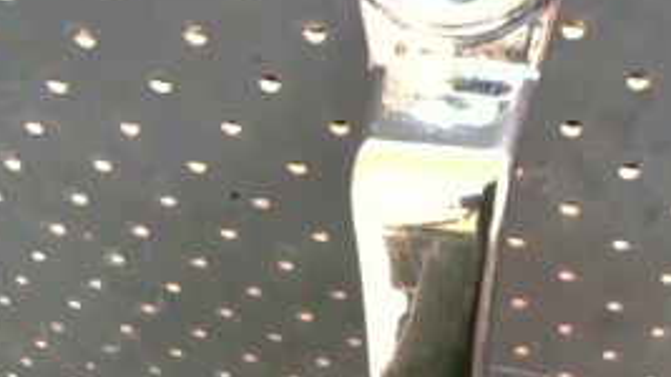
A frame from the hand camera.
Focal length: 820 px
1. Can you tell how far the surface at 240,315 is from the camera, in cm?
That's 25.5 centimetres.
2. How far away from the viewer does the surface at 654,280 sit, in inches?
Looks like 8.0 inches.
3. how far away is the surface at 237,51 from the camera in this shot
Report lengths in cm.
That's 17.6 centimetres.
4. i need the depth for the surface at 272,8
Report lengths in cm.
The surface at 272,8 sits about 16.5 centimetres away.
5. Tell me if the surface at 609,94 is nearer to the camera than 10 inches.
Yes.
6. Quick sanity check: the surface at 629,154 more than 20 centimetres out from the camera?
No.
